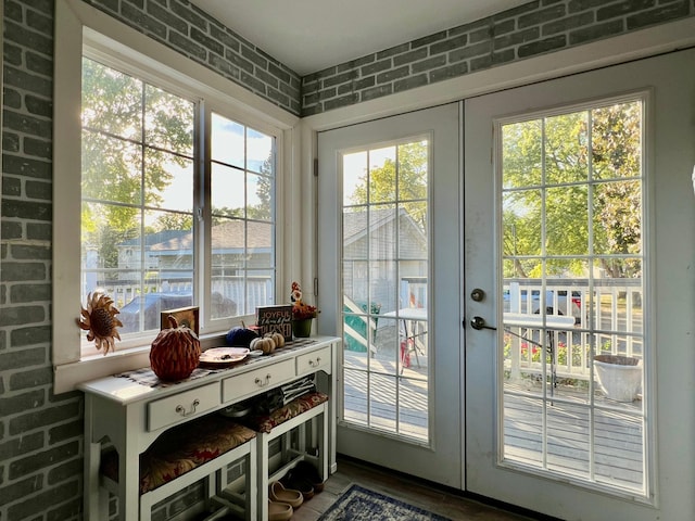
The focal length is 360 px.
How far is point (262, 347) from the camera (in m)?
1.832
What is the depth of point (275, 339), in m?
1.954
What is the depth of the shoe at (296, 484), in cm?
207.6
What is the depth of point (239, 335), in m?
1.914
